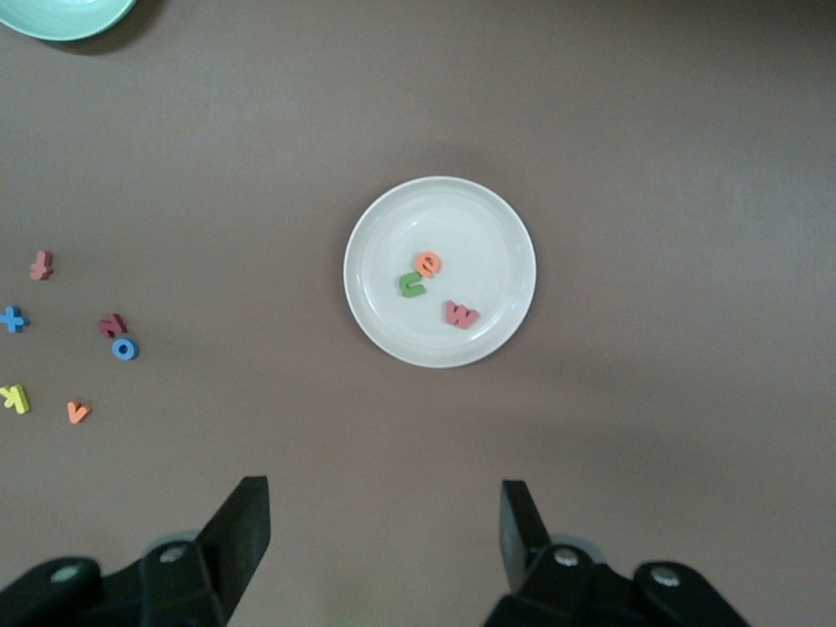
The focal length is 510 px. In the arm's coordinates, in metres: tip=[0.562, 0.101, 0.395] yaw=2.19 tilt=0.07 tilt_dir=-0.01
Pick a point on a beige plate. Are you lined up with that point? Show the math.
Beige plate: pixel (392, 242)
Spot straight below the gripper: (421, 309)
Offset right in the image ≈ -0.031 m
Offset up in the image ≈ 0.072 m
Image right, in the arm's axes = (cos(yaw), sin(yaw)) = (cos(2.19), sin(2.19)) = (-0.580, 0.814)
Image up, in the arm's axes = (-sin(yaw), cos(yaw)) = (-0.814, -0.580)
Move = offset right * image right + offset up * image up = -0.031 * (-0.580, 0.814) + 0.072 * (-0.814, -0.580) = (-0.041, -0.067) m
Target = tip + move = (0.562, 0.101) + (-0.041, -0.067) = (0.521, 0.034) m
Distance to move = sqrt((-0.041)^2 + (-0.067)^2) = 0.079 m
Lined up (within 0.02 m)? 0.079 >= 0.02, so no
